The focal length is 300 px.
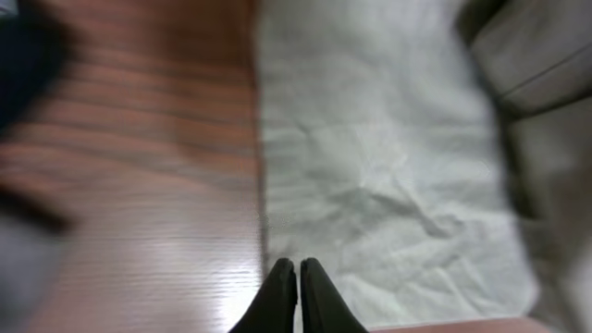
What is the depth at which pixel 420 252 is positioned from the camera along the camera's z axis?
20.5 cm

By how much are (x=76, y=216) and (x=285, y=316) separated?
14.8 cm

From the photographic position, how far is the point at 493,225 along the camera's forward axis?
0.22 m

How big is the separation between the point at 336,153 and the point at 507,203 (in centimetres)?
13.9

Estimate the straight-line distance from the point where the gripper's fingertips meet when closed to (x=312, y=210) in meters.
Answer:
0.10

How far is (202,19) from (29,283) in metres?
0.16

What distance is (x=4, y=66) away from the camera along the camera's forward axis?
0.13 m

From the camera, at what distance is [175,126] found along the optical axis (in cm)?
16.2

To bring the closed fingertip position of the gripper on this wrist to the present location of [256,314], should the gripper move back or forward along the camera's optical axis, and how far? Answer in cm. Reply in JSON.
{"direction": "back", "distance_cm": 3.6}

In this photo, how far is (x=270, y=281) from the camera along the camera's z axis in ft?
0.25

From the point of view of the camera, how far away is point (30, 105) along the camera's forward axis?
0.14 metres

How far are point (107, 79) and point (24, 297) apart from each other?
11.8 centimetres

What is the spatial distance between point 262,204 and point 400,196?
0.09m

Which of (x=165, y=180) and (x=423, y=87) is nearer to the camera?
(x=165, y=180)

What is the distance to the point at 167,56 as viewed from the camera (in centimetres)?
15.6

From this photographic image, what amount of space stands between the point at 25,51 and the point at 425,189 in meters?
0.23

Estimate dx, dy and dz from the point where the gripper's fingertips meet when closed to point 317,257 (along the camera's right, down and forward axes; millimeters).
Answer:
(13, 25, 99)

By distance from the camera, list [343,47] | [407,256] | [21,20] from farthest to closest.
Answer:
[407,256], [343,47], [21,20]

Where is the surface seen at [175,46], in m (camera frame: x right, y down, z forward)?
(-0.064, -0.063, 0.156)

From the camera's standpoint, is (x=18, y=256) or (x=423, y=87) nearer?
(x=18, y=256)

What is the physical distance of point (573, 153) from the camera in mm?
187

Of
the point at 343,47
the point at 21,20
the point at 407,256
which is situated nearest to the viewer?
the point at 21,20

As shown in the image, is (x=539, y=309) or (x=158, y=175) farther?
(x=539, y=309)

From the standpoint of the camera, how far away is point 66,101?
147 millimetres

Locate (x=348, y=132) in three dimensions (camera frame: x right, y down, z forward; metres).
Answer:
(0.031, -0.021, 0.187)

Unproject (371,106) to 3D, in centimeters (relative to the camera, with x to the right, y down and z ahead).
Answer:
(4.5, -3.8, 18.8)

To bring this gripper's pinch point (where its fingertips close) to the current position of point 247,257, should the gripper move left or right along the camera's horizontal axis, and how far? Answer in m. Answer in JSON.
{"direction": "left", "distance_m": 0.031}
